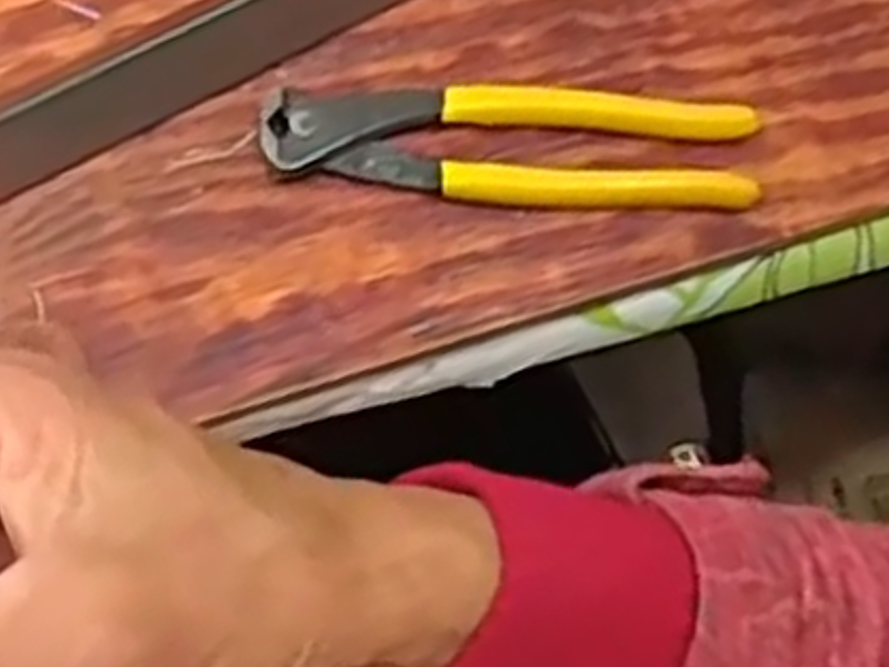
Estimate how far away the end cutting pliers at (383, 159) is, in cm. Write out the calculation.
Edge pixels: (258, 133), (757, 133)
Physical size across the line of sight ≈ 16.7 cm
Size in the image = 757 - 258 = 499 px
Focal length ≈ 1480 px
Distance from the camera = focal length · physical size / size in the image = 1480 · 16.7 / 499 = 49.5 cm
